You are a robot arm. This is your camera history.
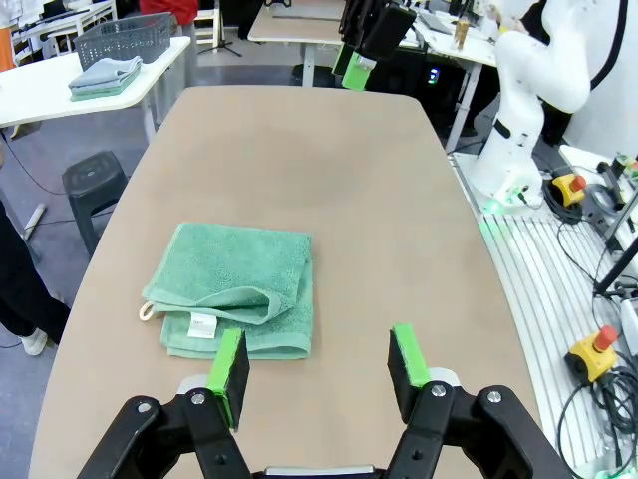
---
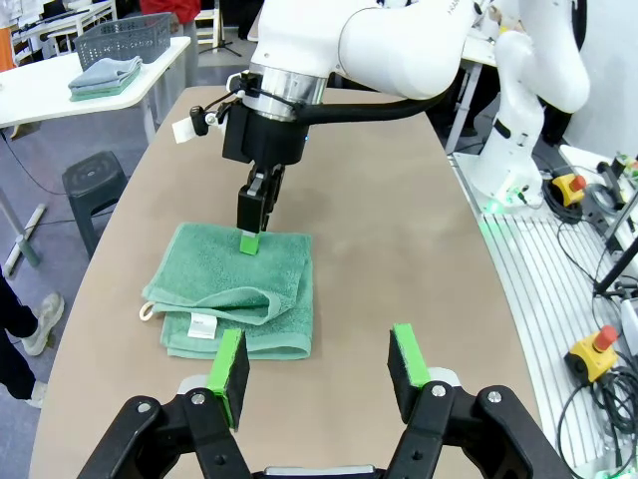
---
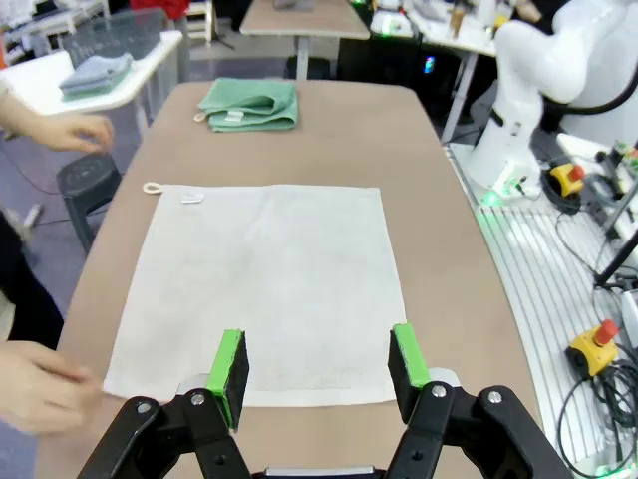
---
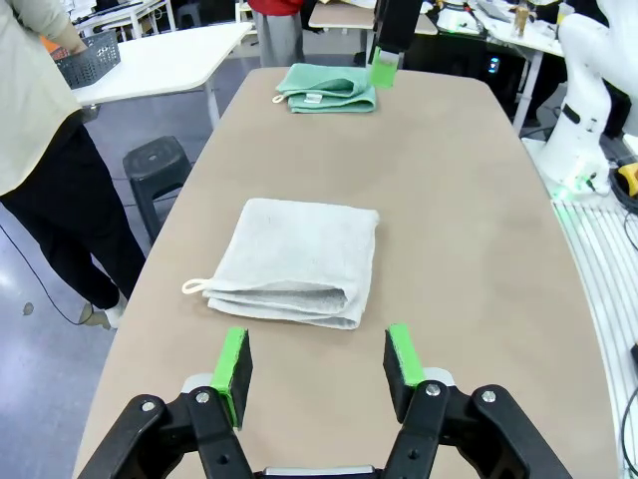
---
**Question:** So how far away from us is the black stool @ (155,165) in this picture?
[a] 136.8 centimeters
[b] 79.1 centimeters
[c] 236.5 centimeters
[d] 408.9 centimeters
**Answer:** [a]

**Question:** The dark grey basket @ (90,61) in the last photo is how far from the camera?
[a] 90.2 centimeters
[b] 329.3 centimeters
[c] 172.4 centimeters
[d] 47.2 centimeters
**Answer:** [a]

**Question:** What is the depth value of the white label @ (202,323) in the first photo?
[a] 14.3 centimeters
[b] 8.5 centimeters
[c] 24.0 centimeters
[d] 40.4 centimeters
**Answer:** [d]

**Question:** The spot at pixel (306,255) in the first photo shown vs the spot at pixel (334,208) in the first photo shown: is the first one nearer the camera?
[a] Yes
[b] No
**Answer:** [a]

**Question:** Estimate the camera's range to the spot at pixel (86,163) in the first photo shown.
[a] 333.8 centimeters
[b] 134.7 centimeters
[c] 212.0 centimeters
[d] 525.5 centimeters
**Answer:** [b]

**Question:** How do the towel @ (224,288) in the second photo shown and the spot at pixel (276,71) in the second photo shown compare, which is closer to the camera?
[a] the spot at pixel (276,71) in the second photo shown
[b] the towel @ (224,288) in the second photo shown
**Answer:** [a]

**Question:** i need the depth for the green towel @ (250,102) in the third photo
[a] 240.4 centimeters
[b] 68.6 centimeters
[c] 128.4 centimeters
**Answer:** [b]

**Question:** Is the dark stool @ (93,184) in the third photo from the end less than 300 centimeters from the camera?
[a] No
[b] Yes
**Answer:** [b]

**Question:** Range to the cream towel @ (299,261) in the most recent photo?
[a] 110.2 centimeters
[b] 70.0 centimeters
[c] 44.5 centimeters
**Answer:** [c]

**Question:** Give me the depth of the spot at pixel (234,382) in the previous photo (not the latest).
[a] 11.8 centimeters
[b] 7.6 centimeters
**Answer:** [a]

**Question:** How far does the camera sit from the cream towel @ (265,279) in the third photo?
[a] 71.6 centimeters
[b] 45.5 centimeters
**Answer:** [b]

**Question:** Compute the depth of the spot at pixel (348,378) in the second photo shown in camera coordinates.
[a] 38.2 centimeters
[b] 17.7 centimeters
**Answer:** [a]

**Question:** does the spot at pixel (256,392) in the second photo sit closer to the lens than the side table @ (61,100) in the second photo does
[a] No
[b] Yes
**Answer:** [b]

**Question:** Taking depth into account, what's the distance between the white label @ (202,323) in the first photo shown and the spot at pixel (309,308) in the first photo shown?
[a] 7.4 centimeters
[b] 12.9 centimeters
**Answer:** [b]

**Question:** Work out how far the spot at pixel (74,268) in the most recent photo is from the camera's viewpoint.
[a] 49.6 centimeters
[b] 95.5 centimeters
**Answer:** [b]

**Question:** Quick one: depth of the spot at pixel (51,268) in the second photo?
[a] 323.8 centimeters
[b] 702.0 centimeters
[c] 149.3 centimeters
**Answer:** [c]

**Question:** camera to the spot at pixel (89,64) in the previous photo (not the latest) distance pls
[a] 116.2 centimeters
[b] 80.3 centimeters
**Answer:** [b]

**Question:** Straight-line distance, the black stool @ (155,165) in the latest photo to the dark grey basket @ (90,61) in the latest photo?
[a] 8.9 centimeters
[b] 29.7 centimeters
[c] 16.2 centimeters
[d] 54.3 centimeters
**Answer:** [d]

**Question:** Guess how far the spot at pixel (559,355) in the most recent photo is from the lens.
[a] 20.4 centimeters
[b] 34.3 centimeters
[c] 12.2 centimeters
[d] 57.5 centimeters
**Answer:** [b]

